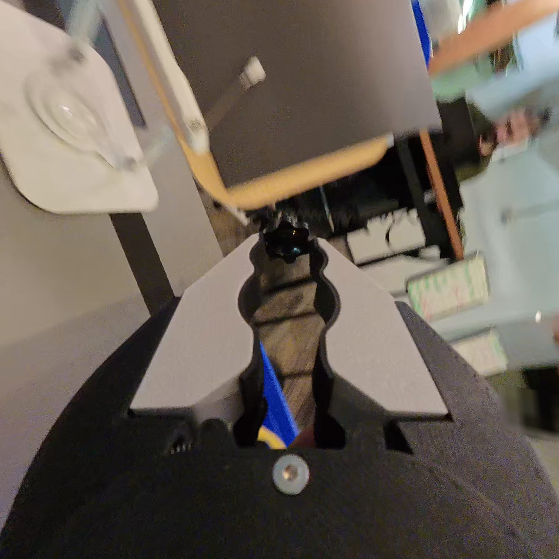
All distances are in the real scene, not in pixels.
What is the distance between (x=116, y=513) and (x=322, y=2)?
16.24 inches

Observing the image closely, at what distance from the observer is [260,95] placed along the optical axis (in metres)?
0.277

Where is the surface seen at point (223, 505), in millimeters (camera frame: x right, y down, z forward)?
(-9, 35, 48)

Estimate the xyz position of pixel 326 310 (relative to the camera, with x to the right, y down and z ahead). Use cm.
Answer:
(1.7, 1.0, 10.4)

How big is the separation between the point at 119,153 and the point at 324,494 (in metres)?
0.442

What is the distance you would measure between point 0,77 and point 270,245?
0.351 metres

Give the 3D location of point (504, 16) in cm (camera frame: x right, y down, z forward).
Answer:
(144.8, -170.1, 180.9)

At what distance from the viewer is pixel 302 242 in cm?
13.6

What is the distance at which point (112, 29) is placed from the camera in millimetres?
436

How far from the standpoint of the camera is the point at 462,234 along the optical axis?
155.9cm

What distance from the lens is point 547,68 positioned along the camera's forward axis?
2724mm

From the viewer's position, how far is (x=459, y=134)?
4.462ft

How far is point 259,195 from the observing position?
0.285 metres

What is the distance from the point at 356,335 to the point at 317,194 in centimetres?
185.8

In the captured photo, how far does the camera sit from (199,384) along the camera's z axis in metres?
0.070

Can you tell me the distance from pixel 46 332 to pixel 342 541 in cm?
31.6

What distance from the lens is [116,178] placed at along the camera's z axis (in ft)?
1.225

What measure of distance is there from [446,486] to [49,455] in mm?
70
